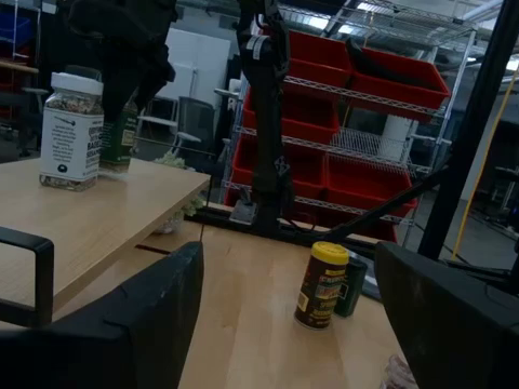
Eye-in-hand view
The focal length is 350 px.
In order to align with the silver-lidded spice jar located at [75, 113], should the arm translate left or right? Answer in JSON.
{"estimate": "left"}
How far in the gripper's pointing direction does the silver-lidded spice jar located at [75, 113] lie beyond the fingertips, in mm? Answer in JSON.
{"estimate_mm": 228}
